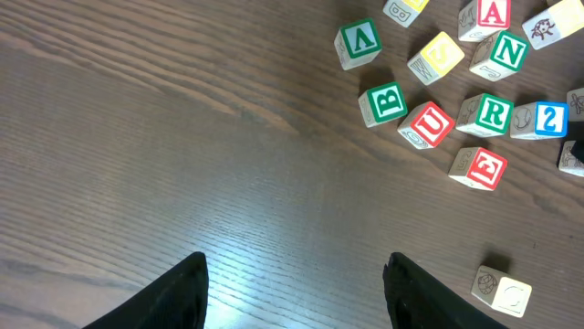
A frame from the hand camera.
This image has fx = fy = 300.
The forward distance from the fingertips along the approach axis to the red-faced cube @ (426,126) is 17.5 centimeters.
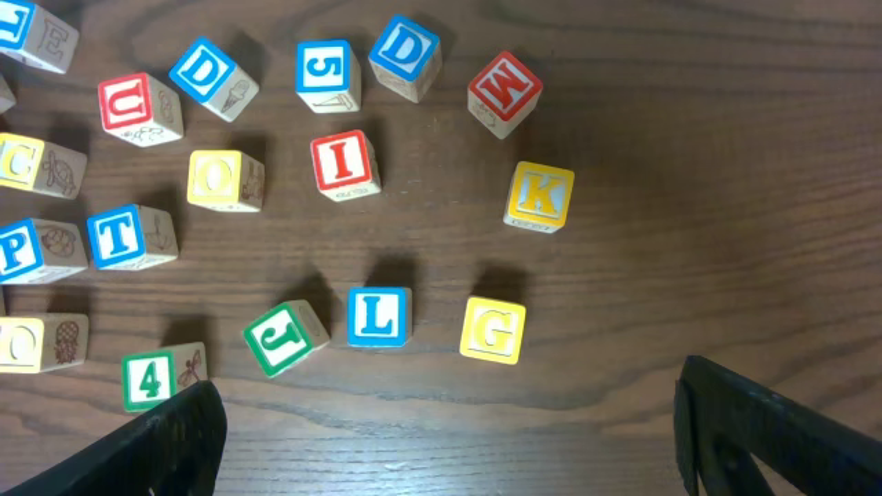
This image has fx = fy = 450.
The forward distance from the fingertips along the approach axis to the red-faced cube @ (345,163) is 16.6 centimeters.
